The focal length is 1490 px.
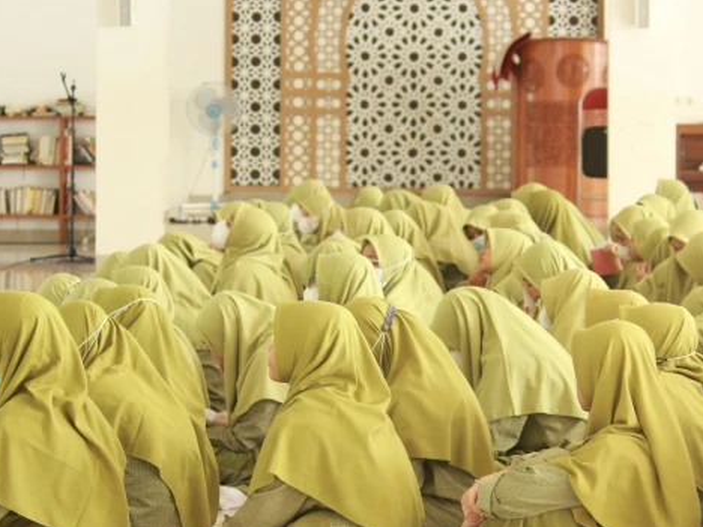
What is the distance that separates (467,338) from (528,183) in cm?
556

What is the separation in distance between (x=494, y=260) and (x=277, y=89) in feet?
17.8

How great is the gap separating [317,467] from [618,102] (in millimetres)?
7754

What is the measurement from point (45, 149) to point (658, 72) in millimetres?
5880

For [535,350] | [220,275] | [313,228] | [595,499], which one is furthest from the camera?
[313,228]

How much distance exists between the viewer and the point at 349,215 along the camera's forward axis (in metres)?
8.31

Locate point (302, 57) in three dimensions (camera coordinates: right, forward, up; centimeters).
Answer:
(-40, 1229, 169)

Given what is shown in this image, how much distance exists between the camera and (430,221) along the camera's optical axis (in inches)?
333

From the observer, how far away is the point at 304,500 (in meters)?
3.40

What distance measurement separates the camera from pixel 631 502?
3237 mm

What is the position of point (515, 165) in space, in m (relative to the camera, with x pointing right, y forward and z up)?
(1.31, 11.85, 0.78)

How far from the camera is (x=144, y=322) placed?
4458mm

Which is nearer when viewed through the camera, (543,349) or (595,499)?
(595,499)

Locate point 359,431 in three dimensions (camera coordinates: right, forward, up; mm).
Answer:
(19, 3441, -390)

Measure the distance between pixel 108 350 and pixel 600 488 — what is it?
1417 millimetres

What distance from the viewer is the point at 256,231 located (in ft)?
24.3

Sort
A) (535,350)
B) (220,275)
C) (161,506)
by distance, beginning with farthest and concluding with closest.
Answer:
(220,275) → (535,350) → (161,506)

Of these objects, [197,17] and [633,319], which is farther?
[197,17]

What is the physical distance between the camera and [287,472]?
11.0 feet

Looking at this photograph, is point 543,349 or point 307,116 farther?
point 307,116

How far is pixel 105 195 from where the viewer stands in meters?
11.1

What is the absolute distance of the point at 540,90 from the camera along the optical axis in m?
11.1

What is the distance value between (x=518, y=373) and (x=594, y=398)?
1276 mm
